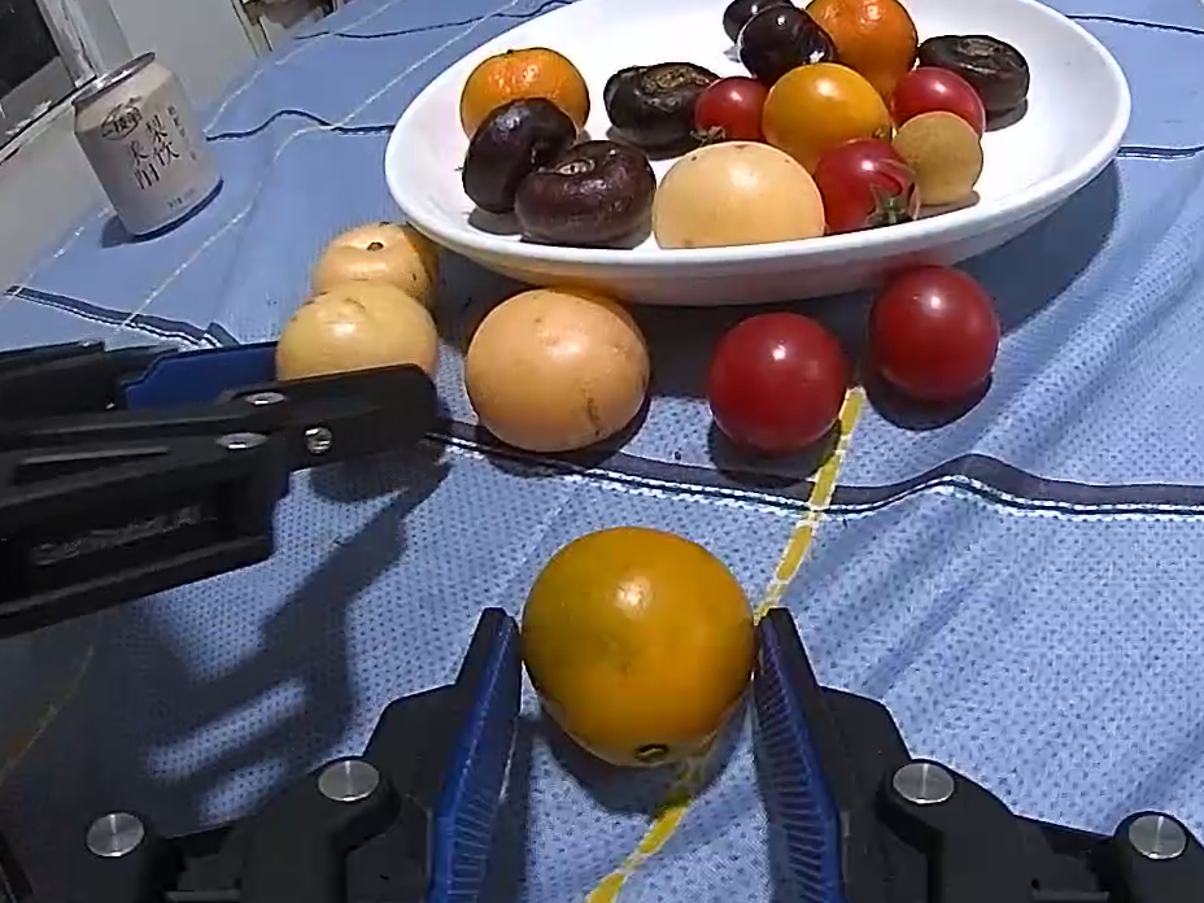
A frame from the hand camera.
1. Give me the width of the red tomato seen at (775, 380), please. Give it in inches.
1 inch
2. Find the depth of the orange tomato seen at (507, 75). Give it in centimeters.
26 centimeters
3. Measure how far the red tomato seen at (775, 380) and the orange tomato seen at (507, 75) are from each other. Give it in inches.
7 inches
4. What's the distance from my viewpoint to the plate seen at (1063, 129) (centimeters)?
22 centimeters
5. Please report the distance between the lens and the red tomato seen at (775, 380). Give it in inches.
6 inches
